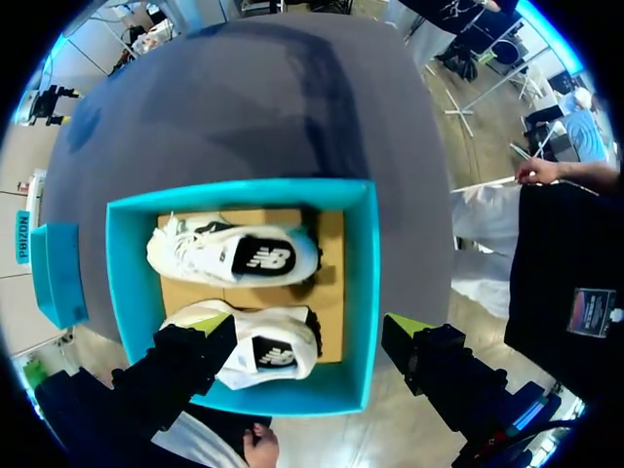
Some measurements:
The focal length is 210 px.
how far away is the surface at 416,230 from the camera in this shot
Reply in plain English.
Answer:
It's about 35.3 centimetres away.
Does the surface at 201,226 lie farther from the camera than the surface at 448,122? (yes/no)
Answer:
no
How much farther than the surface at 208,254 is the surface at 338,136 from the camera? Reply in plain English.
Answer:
11.4 centimetres more distance.
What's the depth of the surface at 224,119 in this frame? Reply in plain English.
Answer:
Looks like 33.6 centimetres.
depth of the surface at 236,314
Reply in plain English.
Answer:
Looks like 30.7 centimetres.
